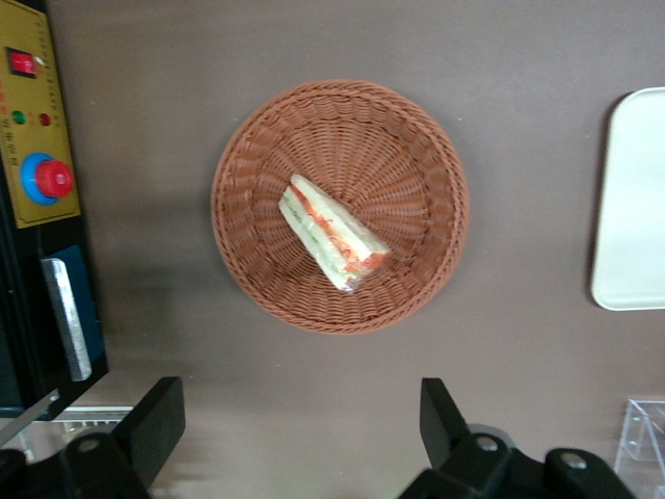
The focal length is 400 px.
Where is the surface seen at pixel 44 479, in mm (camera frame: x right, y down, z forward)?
(-71, 55, 98)

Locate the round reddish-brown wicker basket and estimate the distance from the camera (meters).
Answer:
[249, 156], 0.469 meters

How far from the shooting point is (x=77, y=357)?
0.498 meters

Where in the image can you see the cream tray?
[634, 199]

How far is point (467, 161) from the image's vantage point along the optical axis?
48.4 centimetres

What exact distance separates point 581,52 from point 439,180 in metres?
0.207

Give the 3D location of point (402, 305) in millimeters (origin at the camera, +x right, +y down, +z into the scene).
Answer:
(81, 61, 488)

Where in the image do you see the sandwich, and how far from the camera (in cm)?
[333, 234], 42.0 cm

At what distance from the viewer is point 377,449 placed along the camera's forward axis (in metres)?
0.618

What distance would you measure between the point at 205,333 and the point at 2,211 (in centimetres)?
27.9

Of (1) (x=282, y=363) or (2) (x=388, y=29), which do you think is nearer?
(2) (x=388, y=29)

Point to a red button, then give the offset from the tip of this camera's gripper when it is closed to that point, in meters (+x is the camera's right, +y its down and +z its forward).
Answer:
(43, 116), offset (-0.324, -0.211, 0.297)

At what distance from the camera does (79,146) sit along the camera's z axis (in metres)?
0.516

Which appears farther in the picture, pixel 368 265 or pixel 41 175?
pixel 41 175

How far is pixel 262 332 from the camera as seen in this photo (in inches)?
22.60

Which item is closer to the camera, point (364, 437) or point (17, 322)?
point (17, 322)

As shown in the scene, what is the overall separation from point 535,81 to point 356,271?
29.9cm

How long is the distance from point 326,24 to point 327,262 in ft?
0.887

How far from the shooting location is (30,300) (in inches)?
17.41

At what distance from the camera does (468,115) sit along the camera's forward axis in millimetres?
469

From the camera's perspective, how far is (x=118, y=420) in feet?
2.076
